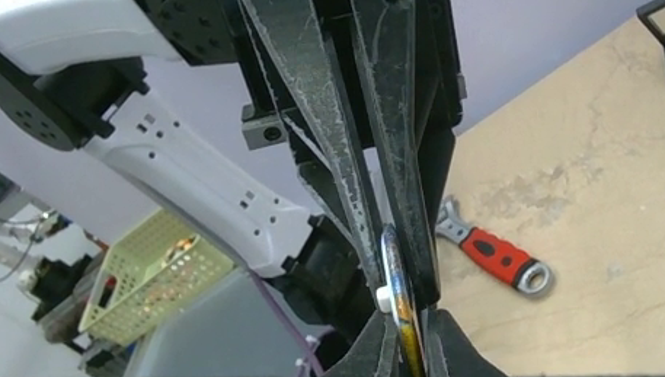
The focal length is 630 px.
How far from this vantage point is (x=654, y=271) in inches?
18.53

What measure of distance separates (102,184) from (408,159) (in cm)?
106.9

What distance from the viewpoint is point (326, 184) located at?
204 mm

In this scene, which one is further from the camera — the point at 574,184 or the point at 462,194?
the point at 462,194

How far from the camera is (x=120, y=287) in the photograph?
1229 millimetres

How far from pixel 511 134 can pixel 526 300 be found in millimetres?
250

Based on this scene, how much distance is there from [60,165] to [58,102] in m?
0.651

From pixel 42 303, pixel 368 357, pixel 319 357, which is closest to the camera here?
pixel 368 357

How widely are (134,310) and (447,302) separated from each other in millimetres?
676

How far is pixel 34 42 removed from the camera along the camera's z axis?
0.436 m

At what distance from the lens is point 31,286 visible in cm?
185.4

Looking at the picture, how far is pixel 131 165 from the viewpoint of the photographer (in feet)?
1.744

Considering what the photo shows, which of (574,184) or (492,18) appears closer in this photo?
(574,184)

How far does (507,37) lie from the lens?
0.764 meters

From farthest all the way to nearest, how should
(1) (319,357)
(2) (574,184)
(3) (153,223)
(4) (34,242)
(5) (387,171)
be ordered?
(4) (34,242)
(3) (153,223)
(1) (319,357)
(2) (574,184)
(5) (387,171)

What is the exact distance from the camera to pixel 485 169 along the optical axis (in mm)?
734

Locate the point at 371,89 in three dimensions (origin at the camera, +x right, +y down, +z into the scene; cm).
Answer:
(1.1, -2.6, 16.4)

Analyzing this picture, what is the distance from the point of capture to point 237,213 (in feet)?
1.857

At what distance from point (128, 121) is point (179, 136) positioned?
0.138ft

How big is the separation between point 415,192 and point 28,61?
386 mm

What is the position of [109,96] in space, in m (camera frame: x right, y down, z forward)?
(-0.171, -0.073, 0.519)

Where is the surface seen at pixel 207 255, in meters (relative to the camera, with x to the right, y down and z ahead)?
(-0.194, 0.105, 1.055)

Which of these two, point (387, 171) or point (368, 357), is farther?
point (387, 171)
